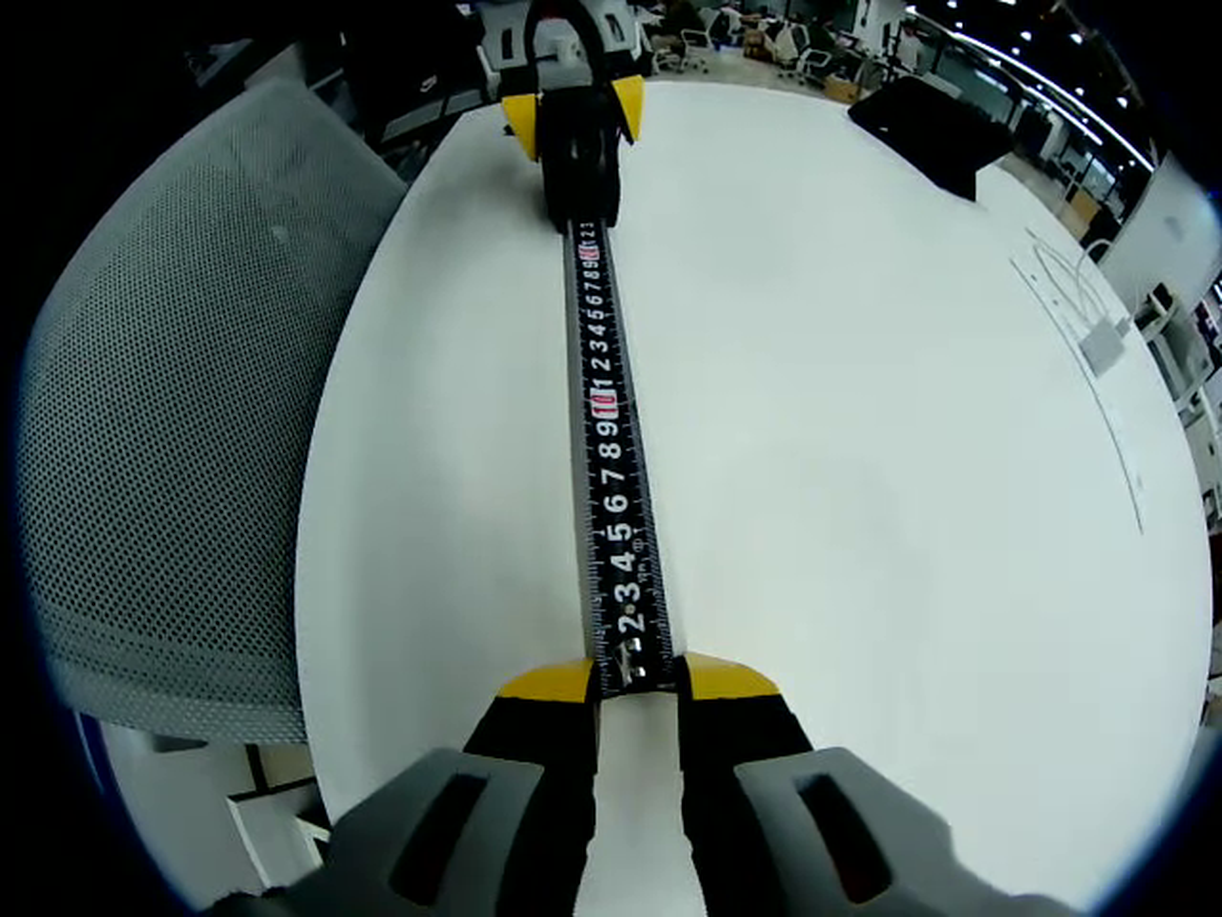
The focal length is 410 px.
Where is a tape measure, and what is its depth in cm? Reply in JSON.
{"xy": [617, 539], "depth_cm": 13.3}
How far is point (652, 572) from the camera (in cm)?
12.9
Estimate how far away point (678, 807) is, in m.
0.104
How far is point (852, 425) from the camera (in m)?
0.158
